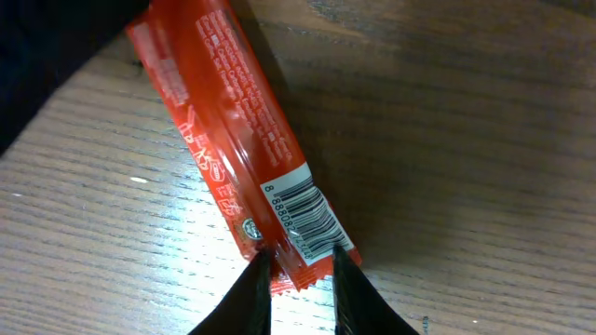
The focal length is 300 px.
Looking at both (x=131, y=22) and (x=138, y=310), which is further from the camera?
(x=138, y=310)

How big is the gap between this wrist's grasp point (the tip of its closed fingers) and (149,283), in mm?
52

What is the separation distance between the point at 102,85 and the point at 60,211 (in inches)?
1.83

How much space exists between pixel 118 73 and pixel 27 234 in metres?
0.068

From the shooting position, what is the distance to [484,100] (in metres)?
0.081

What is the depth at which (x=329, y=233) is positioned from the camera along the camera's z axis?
87 mm

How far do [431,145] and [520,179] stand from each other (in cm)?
2.7

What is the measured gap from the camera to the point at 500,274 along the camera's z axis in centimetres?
9.3

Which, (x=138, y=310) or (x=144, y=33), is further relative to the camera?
(x=138, y=310)

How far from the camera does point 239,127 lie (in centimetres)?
8.0

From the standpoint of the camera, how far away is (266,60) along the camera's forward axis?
3.27 inches

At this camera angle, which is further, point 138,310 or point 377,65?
point 138,310

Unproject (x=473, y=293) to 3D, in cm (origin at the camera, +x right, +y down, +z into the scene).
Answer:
(5.7, 4.0, 9.5)

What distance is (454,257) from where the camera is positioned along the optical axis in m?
0.092

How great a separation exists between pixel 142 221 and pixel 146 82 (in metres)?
0.045

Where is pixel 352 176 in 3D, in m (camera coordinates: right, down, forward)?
(0.017, 0.003, 0.089)

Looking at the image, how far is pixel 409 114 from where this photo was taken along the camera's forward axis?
0.273ft

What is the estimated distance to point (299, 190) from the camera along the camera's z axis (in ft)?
0.273

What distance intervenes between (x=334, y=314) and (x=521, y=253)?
6.1cm

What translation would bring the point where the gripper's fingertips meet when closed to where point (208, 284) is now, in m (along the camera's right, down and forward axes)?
(-0.029, 0.005, 0.007)

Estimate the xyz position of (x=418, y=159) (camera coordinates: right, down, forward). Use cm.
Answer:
(3.5, -0.2, 8.6)

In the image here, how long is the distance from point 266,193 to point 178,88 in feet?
0.120

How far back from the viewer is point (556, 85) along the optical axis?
0.078 m

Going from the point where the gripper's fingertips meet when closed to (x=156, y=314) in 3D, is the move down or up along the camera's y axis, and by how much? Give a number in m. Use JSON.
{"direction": "down", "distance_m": 0.018}

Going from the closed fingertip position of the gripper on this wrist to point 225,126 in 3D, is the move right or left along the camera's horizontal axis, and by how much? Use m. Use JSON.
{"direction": "left", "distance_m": 0.018}
